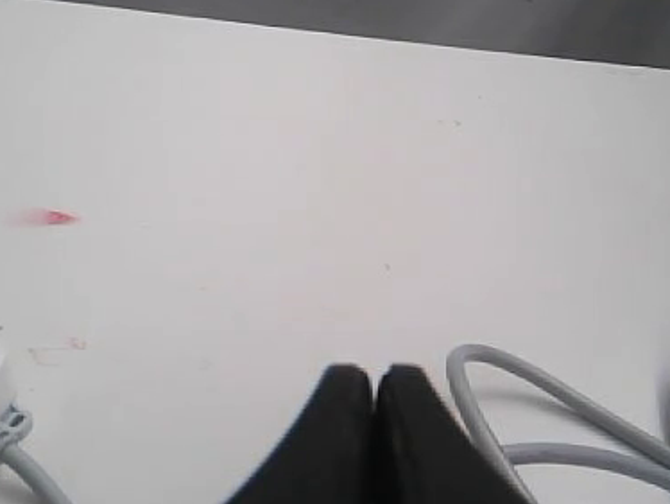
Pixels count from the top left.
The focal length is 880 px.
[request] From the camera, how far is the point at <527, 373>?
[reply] 0.37 m
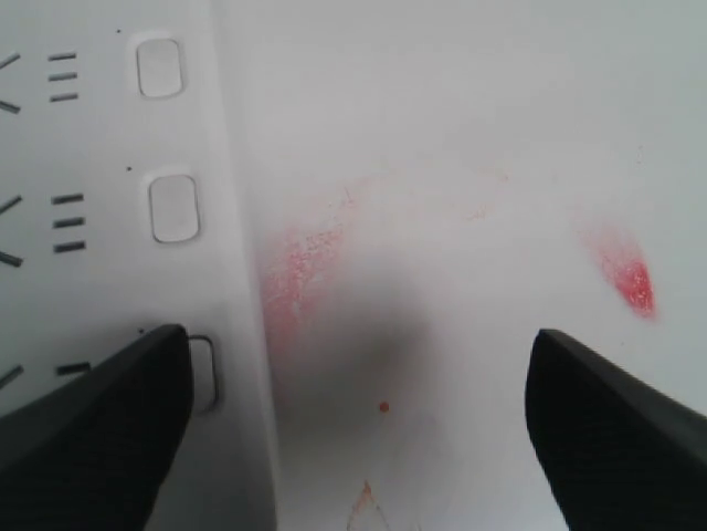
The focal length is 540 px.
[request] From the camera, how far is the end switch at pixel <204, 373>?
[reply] 0.12 m
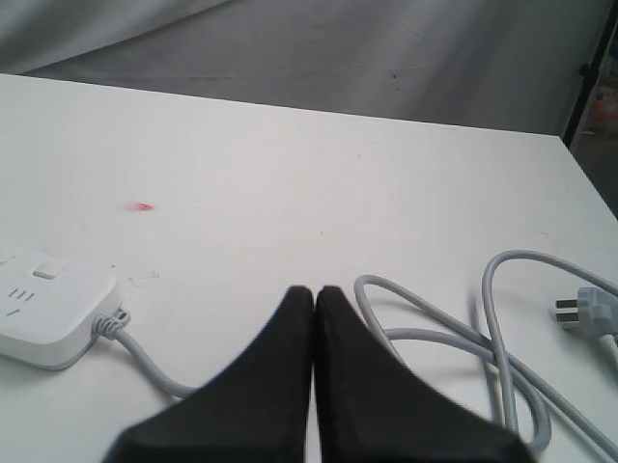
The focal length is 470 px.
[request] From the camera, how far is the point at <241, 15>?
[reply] 1.14 m
